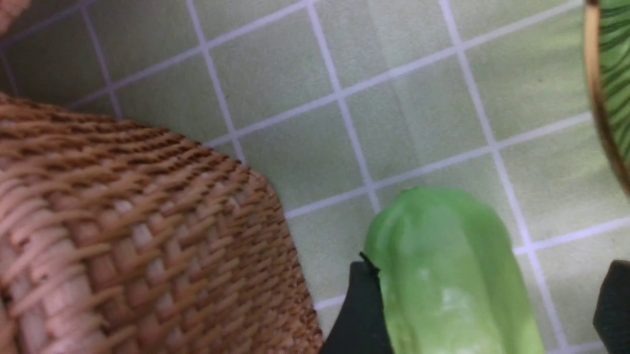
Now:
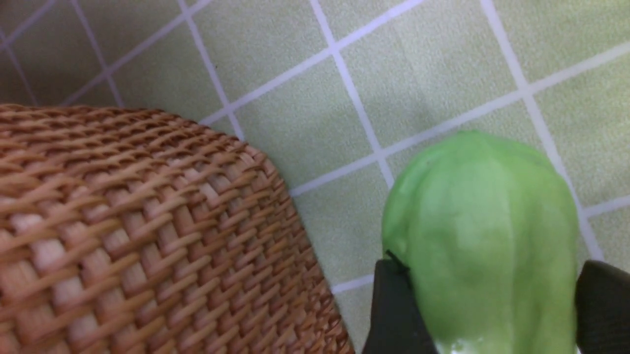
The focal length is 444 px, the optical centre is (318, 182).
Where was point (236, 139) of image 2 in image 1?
[239, 163]
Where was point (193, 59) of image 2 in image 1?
[205, 87]
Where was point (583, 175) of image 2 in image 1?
[535, 217]
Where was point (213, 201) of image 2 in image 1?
[236, 212]
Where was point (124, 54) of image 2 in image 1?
[133, 74]
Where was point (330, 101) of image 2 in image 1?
[331, 137]
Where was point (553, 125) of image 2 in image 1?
[513, 175]
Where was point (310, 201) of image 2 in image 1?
[302, 224]
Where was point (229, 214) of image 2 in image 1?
[248, 226]
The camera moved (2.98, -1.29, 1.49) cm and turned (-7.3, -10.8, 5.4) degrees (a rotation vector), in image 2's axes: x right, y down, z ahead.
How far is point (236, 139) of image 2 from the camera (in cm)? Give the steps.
Match in image 1: (239, 163)
Lens distortion: small
Corrected for the turn = (239, 163) rotated by (7.3, 10.8, -5.4) degrees = (319, 110)
Disparity in x = 319 − 236 = 83 px
Pixels from centre = 319 − 318 = 1 px
Depth = (focal length × move right − pixels from centre × move ahead) / disparity = (444 × 2.98 − 1 × 1.49) / 83 = (1323.12 − 1.49) / 83 = 1321.63 / 83 = 15.9 cm
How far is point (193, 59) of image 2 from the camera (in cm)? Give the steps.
Match in image 1: (205, 87)
Lens distortion: small
Corrected for the turn = (205, 87) rotated by (7.3, 10.8, -5.4) degrees = (278, 37)
Disparity in x = 278 − 193 = 85 px
Pixels from centre = 278 − 318 = -40 px
Depth = (focal length × move right − pixels from centre × move ahead) / disparity = (444 × 2.98 − (-40) × 1.49) / 85 = (1323.12 − (-59.6)) / 85 = 1382.72 / 85 = 16.3 cm
